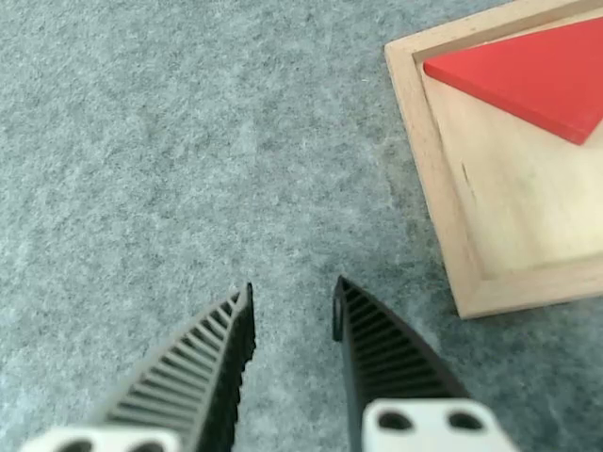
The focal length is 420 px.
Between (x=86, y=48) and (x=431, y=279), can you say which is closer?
(x=431, y=279)

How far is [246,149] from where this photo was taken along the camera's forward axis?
19.2 cm

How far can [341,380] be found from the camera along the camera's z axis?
0.486 feet

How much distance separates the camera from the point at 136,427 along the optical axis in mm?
74

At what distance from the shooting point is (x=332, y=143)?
180mm

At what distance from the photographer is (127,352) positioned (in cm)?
17.8

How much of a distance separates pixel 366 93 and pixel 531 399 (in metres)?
0.130

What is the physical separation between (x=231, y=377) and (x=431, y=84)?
5.49 inches

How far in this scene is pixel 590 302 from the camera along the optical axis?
0.134m

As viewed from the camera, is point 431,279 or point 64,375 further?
point 64,375

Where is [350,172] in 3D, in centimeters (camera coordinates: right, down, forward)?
(2.0, -2.3, 17.3)

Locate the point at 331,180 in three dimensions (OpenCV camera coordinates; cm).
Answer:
(1.3, -2.0, 17.5)

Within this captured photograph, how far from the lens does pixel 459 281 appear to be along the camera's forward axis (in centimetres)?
14.3

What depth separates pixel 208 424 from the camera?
0.076 metres

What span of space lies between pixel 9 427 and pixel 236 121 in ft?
0.552

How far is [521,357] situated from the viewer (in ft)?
0.444

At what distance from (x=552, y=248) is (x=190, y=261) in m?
0.137

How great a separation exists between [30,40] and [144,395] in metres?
0.279

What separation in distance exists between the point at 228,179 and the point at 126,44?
115mm

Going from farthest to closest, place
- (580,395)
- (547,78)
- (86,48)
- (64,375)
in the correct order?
(86,48), (64,375), (547,78), (580,395)

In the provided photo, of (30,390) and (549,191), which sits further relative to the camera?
(30,390)

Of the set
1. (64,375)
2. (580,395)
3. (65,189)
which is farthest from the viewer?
(65,189)

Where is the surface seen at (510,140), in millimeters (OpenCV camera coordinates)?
(77, -32, 157)
